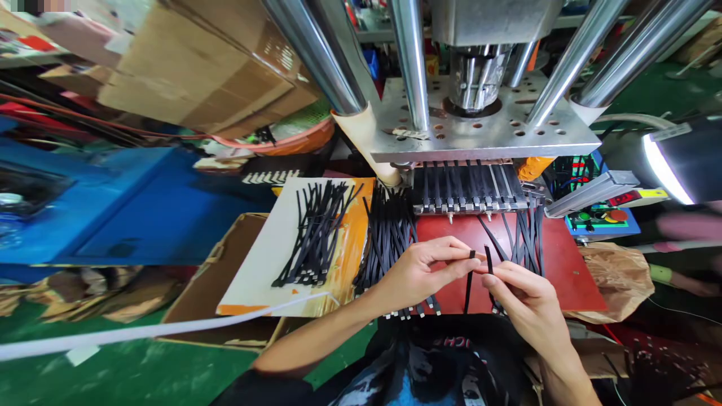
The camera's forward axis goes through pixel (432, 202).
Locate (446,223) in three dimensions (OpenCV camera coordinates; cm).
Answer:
(3.2, 6.5, 40.6)

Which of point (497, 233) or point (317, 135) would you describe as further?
point (317, 135)

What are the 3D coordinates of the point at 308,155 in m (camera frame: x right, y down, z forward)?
(-0.427, -0.211, 0.605)

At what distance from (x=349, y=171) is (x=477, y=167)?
76.2cm

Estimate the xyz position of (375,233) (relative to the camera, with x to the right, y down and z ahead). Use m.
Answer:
(-0.125, 0.090, 0.387)

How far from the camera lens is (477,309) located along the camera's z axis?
307 millimetres

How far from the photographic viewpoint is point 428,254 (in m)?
0.19

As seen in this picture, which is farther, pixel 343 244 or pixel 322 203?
pixel 322 203

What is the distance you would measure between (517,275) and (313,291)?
368mm

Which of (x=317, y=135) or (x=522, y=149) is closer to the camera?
(x=522, y=149)

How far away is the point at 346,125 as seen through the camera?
27.2 centimetres

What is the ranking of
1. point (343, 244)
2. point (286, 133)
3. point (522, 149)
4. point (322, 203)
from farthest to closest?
point (286, 133), point (322, 203), point (343, 244), point (522, 149)

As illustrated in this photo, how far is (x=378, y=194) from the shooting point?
0.45 m

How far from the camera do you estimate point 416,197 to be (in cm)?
33.4

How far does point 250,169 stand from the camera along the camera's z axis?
58.1 centimetres

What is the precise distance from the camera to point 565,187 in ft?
1.63

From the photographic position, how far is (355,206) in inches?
16.98

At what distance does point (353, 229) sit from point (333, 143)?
497mm

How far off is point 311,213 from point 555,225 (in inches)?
22.16

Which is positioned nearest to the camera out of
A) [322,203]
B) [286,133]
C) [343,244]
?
[343,244]

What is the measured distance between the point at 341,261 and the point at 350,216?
0.13m

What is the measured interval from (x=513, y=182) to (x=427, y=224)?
8.45 inches

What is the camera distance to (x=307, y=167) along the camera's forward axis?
556 millimetres
